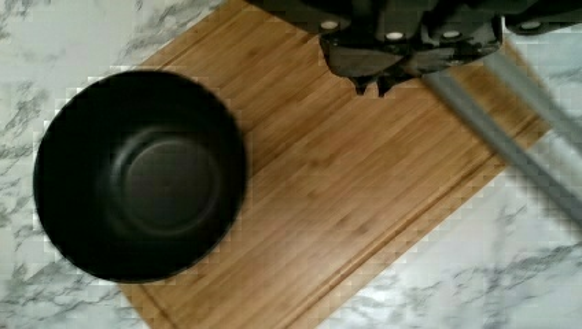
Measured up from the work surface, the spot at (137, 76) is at 0.08 m.
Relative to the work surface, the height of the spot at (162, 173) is 0.02 m.
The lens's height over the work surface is 0.40 m.
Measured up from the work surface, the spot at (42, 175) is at 0.08 m.
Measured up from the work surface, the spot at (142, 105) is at 0.05 m.
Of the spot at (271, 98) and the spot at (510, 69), the spot at (271, 98) is lower.
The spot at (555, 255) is 0.00 m above the work surface.
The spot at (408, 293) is 0.00 m above the work surface.
